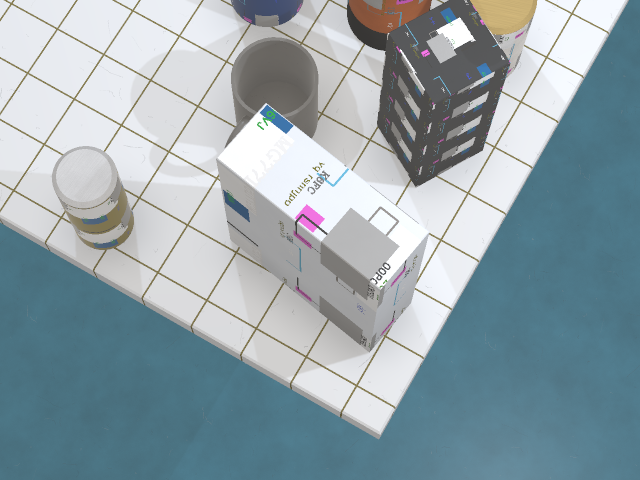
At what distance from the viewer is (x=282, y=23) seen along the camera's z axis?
144.8 cm

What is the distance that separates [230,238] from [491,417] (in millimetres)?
800

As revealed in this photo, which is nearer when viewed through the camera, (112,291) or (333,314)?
(333,314)

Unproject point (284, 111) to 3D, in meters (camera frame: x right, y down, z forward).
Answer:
(-0.032, -0.116, 1.428)

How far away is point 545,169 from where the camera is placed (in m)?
2.188

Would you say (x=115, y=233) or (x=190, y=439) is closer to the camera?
(x=115, y=233)

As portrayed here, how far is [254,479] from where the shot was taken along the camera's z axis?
206.9 centimetres

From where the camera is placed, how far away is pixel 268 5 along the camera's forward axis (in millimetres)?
1403

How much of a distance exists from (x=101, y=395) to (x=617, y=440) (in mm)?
686

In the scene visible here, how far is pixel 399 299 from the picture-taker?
50.96 inches

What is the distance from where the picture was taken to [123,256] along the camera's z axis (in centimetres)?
139.4

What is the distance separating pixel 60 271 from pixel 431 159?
3.003 feet

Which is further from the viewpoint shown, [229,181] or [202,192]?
[202,192]

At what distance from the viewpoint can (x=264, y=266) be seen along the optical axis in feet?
4.552

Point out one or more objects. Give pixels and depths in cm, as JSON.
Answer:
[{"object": "can", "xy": [93, 197], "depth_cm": 126.9}]

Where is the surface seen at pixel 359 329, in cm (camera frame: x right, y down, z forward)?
(3.3, 7.5, 132.1)

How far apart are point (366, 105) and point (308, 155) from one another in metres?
0.263

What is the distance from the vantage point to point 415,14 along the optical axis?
54.54 inches
